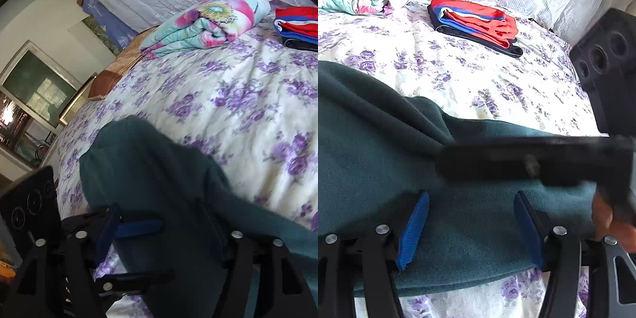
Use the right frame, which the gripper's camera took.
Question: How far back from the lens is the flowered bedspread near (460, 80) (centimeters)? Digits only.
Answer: 21.9

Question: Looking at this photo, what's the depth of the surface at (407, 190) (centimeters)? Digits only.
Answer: 10.7

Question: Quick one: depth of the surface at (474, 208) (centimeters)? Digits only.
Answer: 11.8

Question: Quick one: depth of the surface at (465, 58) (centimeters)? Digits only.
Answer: 27.6

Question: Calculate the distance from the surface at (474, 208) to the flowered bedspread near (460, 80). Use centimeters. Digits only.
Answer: 16.9

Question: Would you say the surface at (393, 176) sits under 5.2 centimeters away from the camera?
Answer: No

